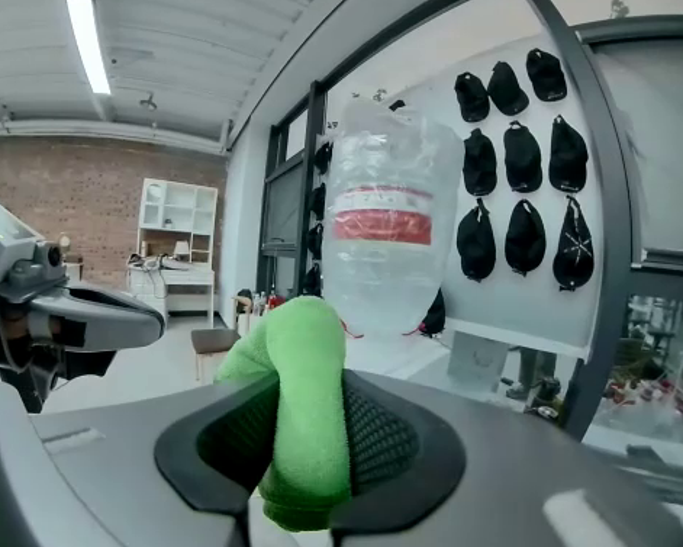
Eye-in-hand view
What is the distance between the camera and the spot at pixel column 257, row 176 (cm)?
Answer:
226.6
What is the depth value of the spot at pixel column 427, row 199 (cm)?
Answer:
38.4
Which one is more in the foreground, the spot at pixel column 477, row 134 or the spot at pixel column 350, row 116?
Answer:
spot at pixel column 350, row 116
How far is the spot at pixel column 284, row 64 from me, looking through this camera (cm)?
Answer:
138.7
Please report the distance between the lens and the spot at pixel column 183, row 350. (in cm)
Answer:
176.2
